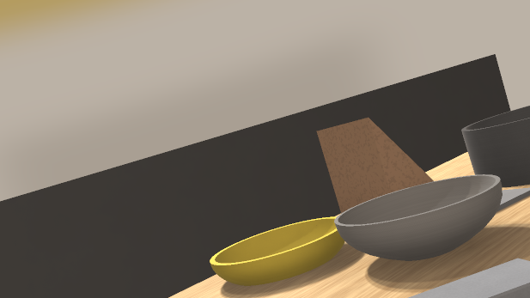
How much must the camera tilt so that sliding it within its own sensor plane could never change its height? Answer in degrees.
89°
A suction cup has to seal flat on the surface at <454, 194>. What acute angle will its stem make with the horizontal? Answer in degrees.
23°
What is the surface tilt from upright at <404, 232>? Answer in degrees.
14°
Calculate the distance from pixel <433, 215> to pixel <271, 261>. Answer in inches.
4.7 in
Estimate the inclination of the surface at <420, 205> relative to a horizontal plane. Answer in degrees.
59°
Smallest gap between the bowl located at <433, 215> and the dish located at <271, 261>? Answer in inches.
0.5 in
